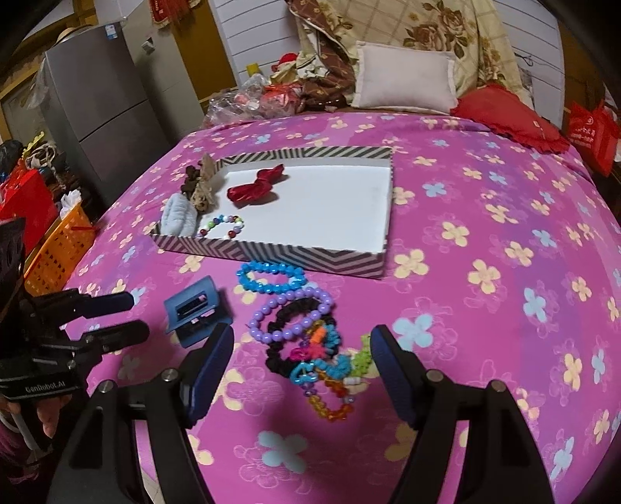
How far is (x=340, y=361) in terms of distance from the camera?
6.24 inches

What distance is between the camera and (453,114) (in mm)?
556

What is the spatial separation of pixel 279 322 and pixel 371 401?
10.4 centimetres

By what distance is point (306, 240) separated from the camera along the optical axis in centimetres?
27.5

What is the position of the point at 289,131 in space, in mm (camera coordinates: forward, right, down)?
(567, -27, -360)

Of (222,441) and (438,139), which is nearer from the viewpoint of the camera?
(222,441)

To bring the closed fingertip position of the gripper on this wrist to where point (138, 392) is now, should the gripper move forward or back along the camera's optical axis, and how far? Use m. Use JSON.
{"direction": "back", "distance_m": 0.066}

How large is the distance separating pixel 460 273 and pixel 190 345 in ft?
0.928

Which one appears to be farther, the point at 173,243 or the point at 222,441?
the point at 173,243

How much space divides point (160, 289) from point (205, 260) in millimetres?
78

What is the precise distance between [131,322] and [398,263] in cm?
24.2

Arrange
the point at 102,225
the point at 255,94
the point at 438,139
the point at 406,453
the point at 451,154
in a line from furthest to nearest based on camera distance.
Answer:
the point at 255,94 > the point at 102,225 > the point at 438,139 > the point at 451,154 > the point at 406,453

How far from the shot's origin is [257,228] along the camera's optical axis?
311 mm

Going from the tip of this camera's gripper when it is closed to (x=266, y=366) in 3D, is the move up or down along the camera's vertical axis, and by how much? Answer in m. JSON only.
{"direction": "down", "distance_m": 0.049}

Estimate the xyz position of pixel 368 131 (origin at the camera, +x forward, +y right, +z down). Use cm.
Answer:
(42.9, 14.5, -28.2)

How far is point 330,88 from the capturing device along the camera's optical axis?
0.718m

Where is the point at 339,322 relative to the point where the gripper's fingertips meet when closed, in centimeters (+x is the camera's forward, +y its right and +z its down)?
(7.2, 3.3, 1.4)

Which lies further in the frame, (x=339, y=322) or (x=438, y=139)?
(x=438, y=139)

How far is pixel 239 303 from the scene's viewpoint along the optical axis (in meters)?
0.238

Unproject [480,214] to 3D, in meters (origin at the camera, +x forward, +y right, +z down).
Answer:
(0.239, 0.236, -0.066)

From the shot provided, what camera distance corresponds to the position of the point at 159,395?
2.37 inches

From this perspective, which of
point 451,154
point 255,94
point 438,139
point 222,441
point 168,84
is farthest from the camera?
point 168,84

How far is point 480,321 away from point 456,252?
0.083m

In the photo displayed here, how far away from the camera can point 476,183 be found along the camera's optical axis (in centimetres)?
28.0

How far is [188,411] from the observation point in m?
0.063

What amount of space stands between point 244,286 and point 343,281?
0.336ft

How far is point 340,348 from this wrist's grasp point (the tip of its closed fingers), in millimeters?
72
